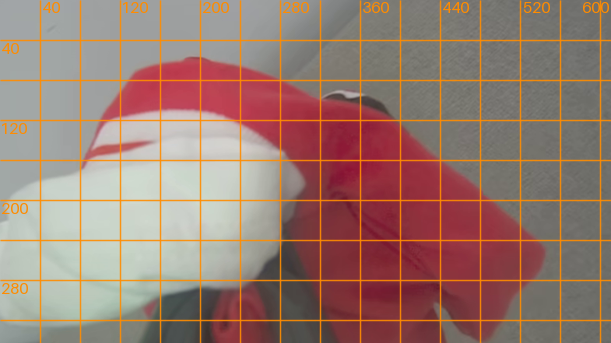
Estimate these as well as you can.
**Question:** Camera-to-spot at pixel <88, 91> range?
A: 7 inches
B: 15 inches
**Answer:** B

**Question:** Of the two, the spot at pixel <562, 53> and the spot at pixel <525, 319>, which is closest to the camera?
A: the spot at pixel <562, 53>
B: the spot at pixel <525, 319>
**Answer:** B

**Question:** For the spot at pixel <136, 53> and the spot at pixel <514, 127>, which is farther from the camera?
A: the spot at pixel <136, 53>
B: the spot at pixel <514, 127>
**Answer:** A

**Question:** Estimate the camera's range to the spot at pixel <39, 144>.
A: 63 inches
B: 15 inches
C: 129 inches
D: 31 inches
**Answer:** B

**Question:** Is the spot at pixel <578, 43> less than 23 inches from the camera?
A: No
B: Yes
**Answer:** B

